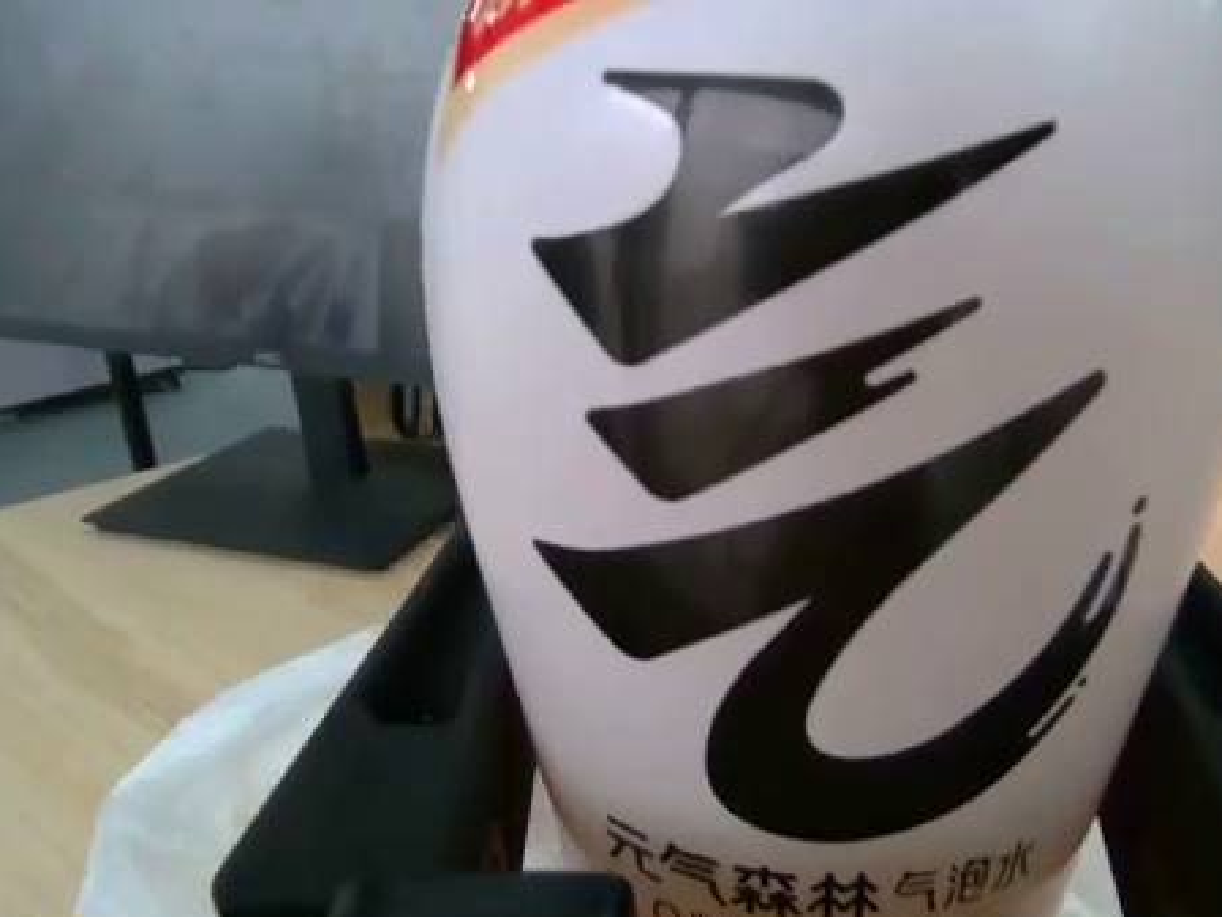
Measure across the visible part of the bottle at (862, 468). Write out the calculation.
Actual size ≈ 5.8 cm
Edge pixels: (455, 468), (1220, 468)
Size in the image = 1220 - 455 = 765 px
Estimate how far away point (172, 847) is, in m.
0.251
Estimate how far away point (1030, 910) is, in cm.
8.6
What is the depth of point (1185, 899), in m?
0.078
